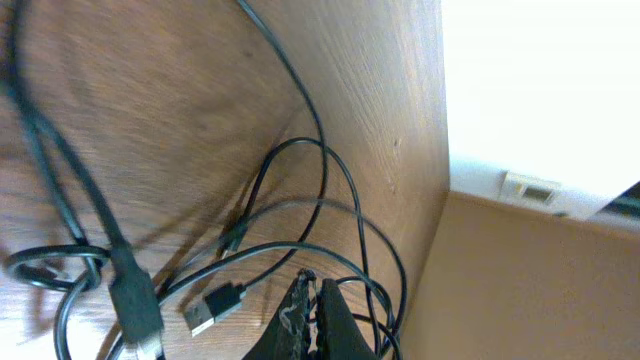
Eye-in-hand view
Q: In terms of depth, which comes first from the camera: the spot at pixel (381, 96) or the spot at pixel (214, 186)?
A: spot at pixel (214, 186)
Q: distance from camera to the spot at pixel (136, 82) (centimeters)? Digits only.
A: 12.3
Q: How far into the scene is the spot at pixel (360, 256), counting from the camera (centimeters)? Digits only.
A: 41.0
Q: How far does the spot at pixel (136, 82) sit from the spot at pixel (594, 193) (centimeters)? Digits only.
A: 95.4
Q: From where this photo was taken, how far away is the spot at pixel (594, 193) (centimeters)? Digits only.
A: 75.3
